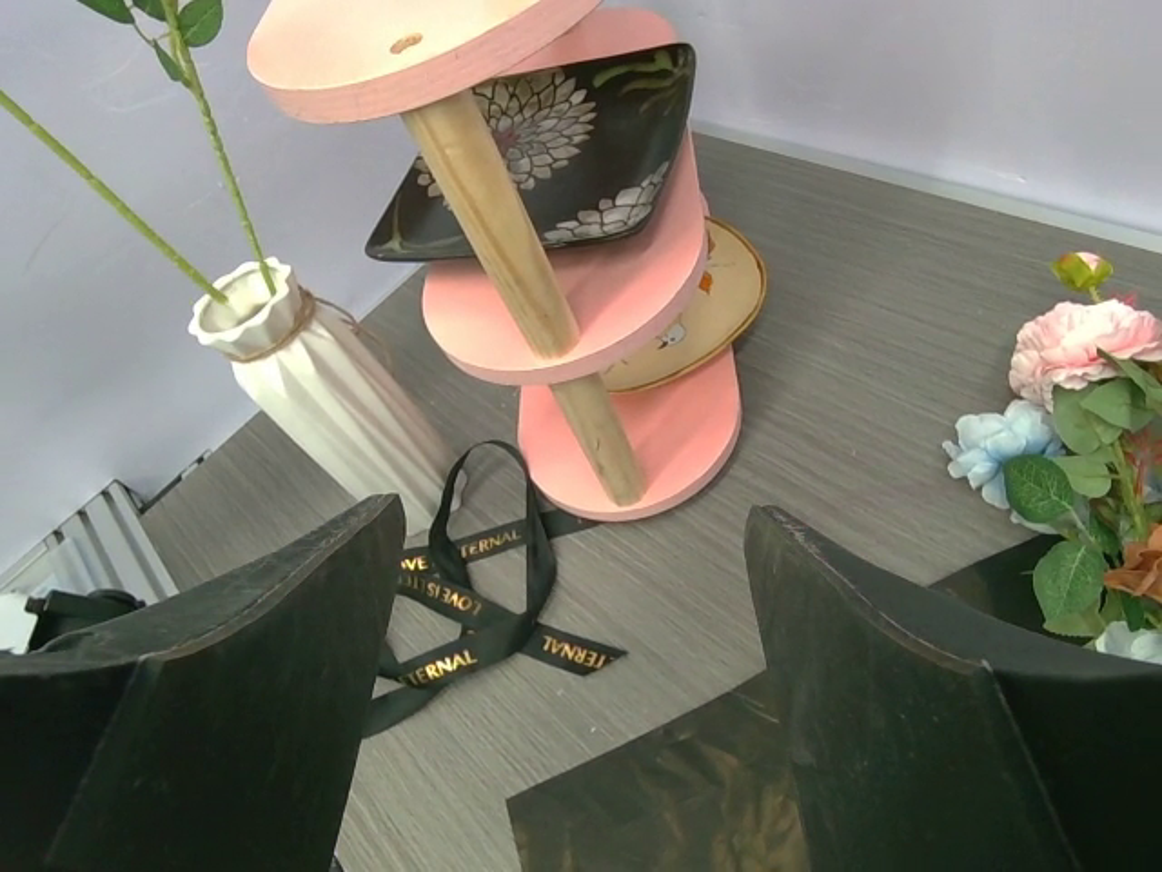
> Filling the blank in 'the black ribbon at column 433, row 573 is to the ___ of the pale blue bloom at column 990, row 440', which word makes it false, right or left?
right
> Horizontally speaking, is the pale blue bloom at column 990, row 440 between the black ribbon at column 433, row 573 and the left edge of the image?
no
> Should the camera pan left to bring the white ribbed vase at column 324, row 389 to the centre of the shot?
yes
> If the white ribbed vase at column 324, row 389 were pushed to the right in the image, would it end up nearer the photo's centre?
yes
